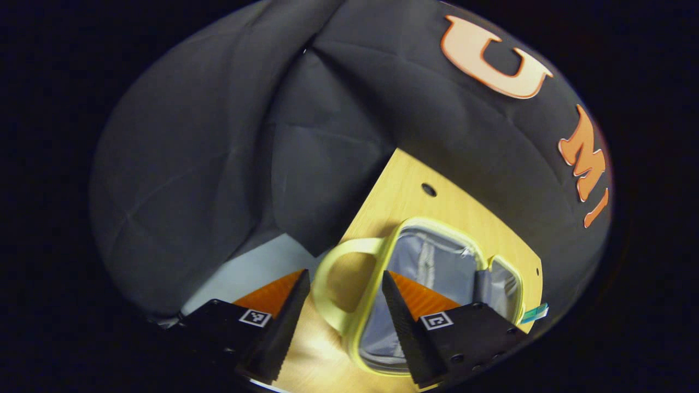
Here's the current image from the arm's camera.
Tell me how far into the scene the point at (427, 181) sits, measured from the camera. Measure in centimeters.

33.3 centimeters

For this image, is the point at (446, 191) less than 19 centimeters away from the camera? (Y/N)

N

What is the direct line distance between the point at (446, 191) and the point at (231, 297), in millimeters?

986 millimeters

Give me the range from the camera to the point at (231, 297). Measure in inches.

22.3 inches

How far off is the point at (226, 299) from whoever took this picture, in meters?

0.541 meters

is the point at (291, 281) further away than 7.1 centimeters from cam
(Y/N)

Y

